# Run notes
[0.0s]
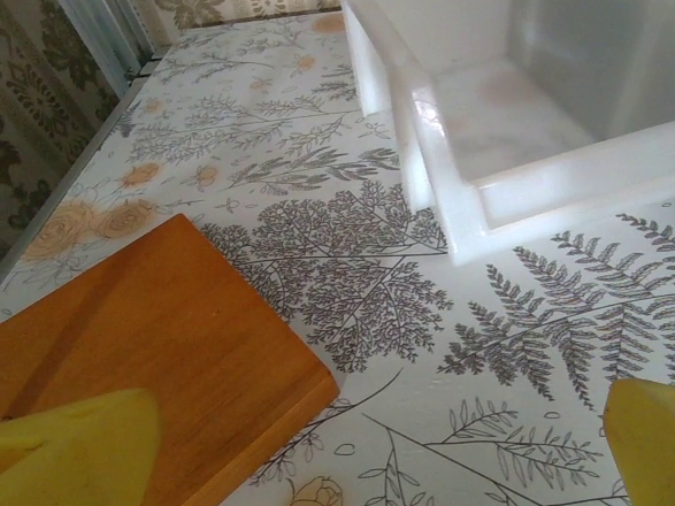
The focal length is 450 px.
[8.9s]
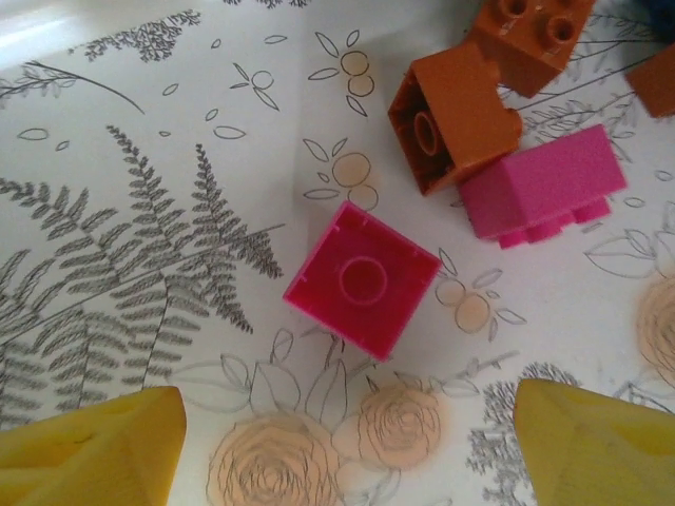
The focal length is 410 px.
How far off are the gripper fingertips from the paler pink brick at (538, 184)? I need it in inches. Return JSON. {"value_in": 2.9}
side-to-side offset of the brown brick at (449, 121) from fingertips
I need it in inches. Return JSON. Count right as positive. {"right_in": 1.0}
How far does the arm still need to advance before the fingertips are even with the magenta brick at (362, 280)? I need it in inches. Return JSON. {"value_in": 1.0}
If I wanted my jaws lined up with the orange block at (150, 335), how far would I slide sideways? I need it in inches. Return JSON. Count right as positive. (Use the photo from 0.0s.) {"right_in": -3.5}
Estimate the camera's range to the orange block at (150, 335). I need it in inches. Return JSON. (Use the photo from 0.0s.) {"value_in": 6.8}
